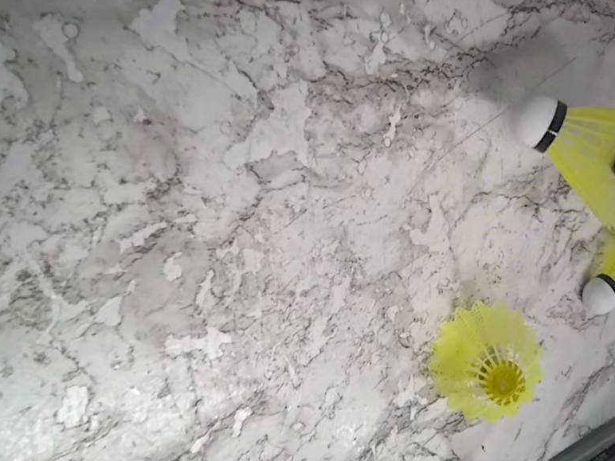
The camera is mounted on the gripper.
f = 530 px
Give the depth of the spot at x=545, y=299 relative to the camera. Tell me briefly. The camera depth at the spot at x=545, y=299 is 36.6 centimeters.
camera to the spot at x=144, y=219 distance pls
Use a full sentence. The distance between the lens and the spot at x=144, y=219 is 20.5 centimeters.
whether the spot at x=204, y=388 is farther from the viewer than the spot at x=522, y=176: nope
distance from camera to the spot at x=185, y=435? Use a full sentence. The spot at x=185, y=435 appears at a camera distance of 22.6 centimeters.
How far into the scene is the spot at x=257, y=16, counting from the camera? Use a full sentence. Seen from the camera, the spot at x=257, y=16 lies at a depth of 21.7 centimeters.
